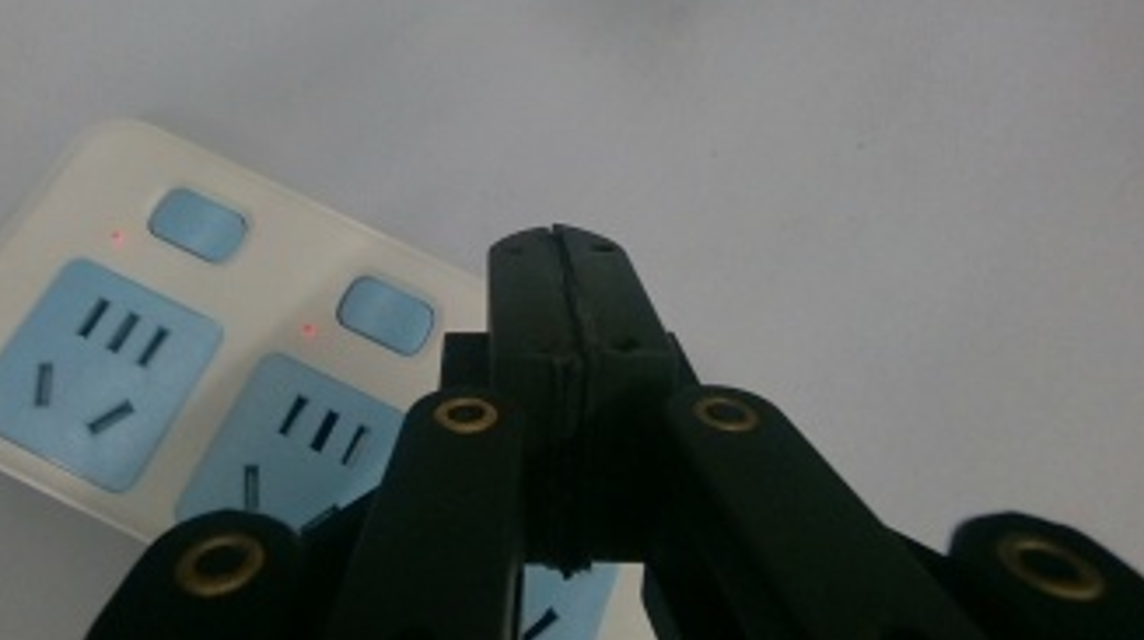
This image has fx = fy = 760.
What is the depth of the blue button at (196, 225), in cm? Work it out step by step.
True size ≈ 1.8 cm
Edges: (159, 208), (238, 244)
Apparent size = √((238 − 159)² + (244 − 208)²) = 87 px
Depth = focal length × true size ÷ apparent size = 760 × 1.8 ÷ 87 = 15.7 cm
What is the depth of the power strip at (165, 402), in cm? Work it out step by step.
True size ≈ 7.0 cm
Edges: (108, 522), (271, 182)
Apparent size = √((271 − 108)² + (522 − 182)²) = 377 px
Depth = focal length × true size ÷ apparent size = 760 × 7.0 ÷ 377 = 14.1 cm
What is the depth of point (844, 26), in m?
0.233
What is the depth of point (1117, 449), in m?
0.189
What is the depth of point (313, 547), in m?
0.061
